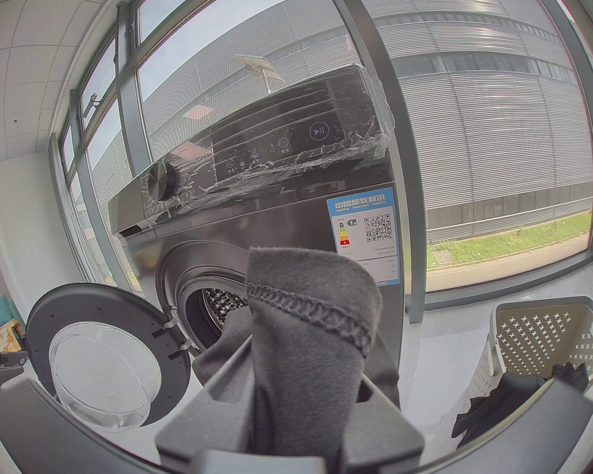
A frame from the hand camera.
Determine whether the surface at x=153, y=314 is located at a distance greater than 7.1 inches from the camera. yes
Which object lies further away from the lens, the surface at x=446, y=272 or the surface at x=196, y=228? the surface at x=446, y=272
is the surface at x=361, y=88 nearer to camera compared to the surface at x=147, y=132 yes
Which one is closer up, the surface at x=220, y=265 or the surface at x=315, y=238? the surface at x=315, y=238
